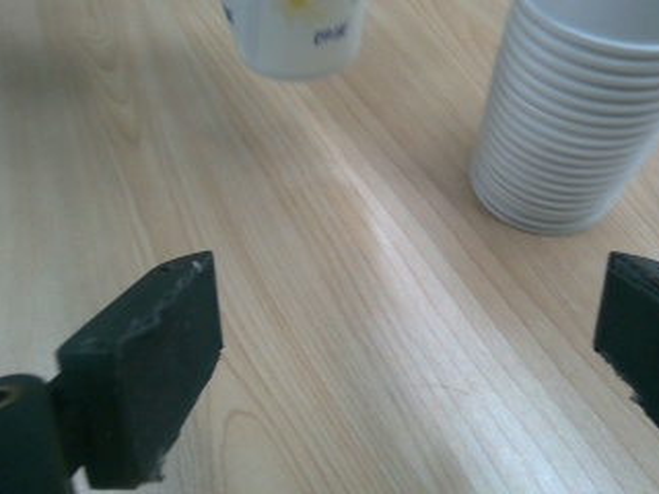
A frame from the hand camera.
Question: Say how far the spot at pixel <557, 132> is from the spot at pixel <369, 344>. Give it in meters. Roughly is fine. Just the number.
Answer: 0.11

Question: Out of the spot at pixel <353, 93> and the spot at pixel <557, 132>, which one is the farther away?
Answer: spot at pixel <353, 93>

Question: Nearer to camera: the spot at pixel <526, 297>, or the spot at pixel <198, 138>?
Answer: spot at pixel <526, 297>

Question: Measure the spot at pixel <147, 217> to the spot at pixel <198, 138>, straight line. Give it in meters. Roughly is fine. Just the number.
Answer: 0.06

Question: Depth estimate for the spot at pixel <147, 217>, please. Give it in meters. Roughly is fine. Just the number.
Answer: 0.24

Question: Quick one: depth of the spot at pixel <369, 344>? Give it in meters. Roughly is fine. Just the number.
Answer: 0.19

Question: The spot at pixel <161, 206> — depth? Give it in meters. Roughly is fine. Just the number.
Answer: 0.24

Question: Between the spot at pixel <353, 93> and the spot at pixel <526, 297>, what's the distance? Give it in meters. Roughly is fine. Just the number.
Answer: 0.16

